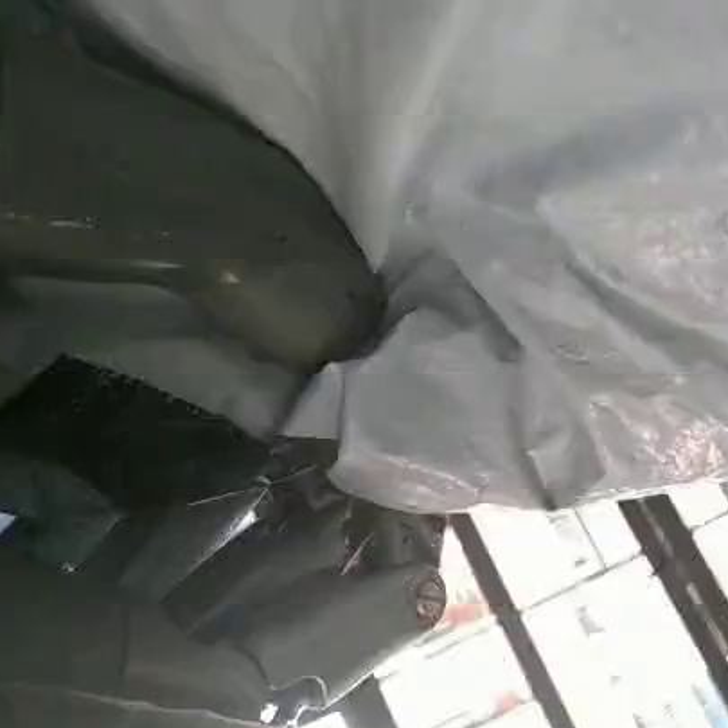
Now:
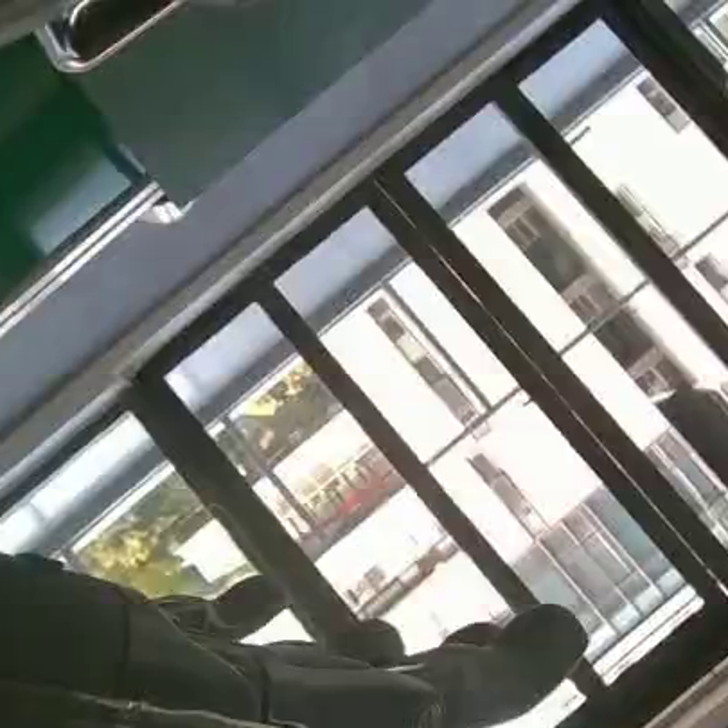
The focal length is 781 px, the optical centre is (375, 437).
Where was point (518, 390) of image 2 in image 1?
[641, 557]
